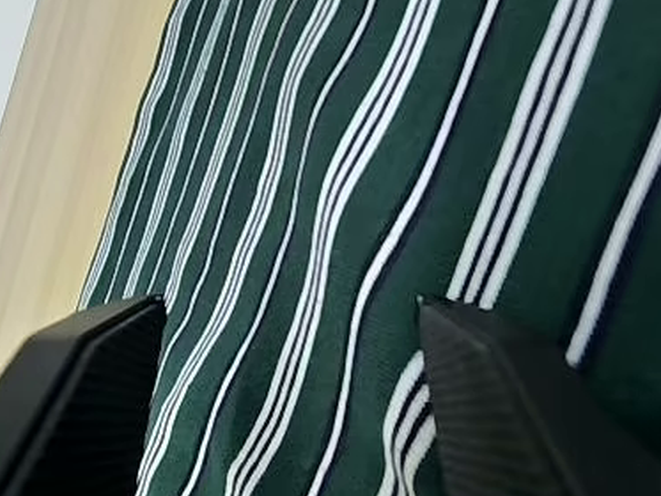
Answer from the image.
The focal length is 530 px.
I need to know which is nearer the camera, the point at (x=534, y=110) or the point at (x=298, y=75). The point at (x=534, y=110).
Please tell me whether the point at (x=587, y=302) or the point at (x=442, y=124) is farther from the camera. The point at (x=442, y=124).
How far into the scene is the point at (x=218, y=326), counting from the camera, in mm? 157mm.
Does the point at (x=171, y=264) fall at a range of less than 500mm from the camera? Yes.
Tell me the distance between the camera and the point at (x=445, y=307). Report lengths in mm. 93mm.
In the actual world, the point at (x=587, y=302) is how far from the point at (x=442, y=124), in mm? 46mm.
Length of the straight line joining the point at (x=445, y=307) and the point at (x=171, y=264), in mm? 127mm.
